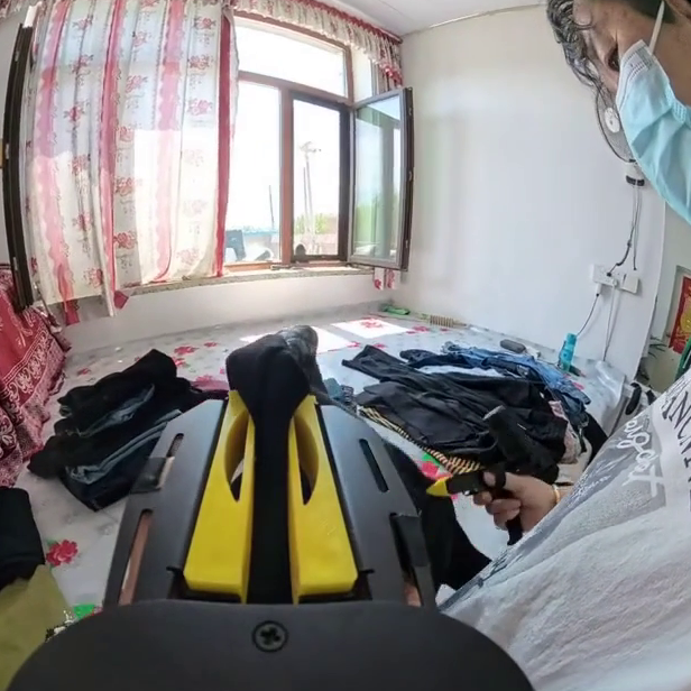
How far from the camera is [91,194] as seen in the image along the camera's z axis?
133.9 cm

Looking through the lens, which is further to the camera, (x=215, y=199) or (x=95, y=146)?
(x=215, y=199)

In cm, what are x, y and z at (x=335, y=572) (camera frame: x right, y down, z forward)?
(0.0, 5.0, 5.8)

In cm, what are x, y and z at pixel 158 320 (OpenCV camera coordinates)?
(-124.1, -20.3, 186.1)

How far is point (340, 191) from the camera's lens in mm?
2780

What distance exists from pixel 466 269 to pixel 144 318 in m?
2.462

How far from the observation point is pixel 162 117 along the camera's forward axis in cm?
152.8

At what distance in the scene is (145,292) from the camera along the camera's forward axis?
174.1 centimetres

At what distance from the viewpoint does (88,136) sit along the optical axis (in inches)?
47.72

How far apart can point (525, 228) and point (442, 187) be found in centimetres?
74.7

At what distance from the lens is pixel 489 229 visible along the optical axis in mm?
2305

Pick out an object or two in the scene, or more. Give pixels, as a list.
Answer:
- black long sleeve (274,377)
- curtained window (219,168)

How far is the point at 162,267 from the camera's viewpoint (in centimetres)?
180.4

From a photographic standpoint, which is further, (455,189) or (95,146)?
(455,189)

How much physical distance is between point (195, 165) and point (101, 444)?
1.925 meters

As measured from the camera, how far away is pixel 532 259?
214.7 centimetres

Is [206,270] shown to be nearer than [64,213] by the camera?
No

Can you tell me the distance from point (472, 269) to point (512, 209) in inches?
22.84
